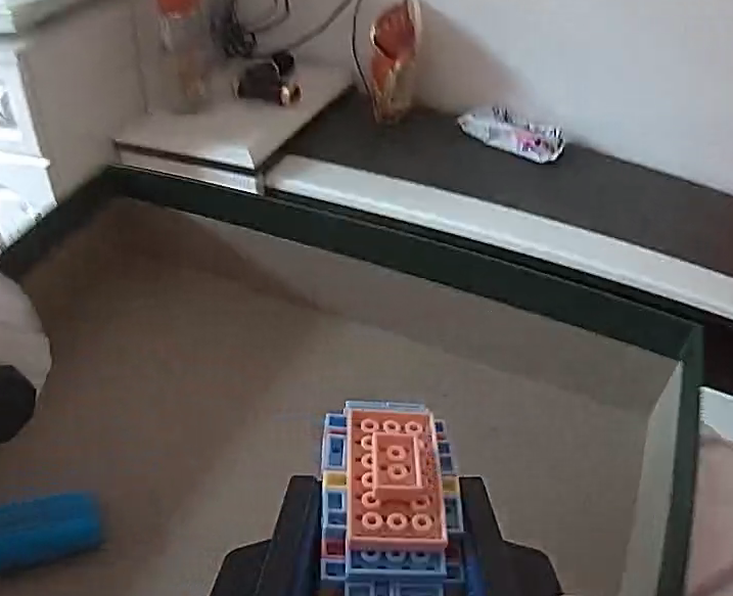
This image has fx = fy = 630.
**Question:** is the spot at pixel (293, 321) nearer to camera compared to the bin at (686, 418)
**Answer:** No.

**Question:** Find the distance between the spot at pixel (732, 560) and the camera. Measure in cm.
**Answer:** 19.8 cm.

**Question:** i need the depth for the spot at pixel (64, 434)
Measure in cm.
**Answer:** 23.5 cm.

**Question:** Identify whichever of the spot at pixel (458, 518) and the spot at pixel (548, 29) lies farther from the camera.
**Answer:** The spot at pixel (548, 29).

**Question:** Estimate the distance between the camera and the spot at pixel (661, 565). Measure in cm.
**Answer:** 16.2 cm.

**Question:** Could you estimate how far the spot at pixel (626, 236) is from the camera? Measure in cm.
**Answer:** 90.6 cm.

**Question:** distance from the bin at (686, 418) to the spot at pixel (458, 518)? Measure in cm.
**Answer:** 14.0 cm.

